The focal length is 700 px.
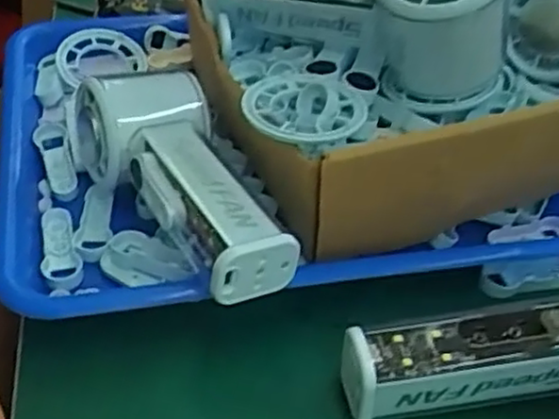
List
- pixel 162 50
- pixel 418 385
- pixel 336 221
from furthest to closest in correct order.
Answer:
pixel 162 50, pixel 336 221, pixel 418 385

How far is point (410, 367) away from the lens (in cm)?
28.0

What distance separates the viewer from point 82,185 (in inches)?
14.98

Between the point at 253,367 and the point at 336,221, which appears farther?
the point at 336,221

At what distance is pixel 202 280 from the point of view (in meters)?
0.307

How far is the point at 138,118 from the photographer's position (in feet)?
1.123

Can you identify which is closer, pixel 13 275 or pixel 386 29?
pixel 13 275

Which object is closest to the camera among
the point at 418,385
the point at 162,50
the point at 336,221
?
the point at 418,385

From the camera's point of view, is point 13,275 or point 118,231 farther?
point 118,231

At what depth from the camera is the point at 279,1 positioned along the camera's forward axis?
0.356 meters

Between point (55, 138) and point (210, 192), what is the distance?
0.428ft

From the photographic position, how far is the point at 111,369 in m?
0.304

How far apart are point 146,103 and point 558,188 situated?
0.216 meters

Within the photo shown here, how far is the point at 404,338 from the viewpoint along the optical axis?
11.38 inches

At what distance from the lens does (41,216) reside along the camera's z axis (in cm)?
35.7

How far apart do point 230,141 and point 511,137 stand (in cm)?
15.1

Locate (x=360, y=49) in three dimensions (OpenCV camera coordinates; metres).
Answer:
(0.041, -0.081, 0.361)

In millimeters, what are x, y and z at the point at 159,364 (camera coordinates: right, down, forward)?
(-53, 68, 305)

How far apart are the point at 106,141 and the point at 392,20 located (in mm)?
150

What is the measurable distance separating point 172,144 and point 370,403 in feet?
0.496

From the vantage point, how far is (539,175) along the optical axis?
35.5 cm

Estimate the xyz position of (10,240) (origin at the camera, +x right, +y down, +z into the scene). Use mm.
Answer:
(-127, 15, 323)

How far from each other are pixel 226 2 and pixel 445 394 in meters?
0.224
